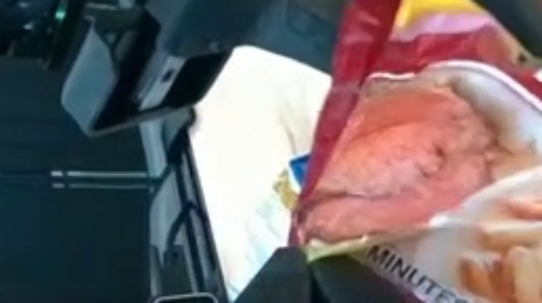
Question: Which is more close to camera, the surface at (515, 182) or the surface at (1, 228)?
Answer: the surface at (515, 182)

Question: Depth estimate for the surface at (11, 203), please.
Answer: approximately 2.61 metres

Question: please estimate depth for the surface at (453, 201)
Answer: approximately 0.11 metres

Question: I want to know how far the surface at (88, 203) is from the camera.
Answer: approximately 2.75 metres

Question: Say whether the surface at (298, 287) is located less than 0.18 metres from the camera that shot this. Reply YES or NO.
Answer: YES

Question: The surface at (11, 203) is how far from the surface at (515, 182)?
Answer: approximately 2.72 metres

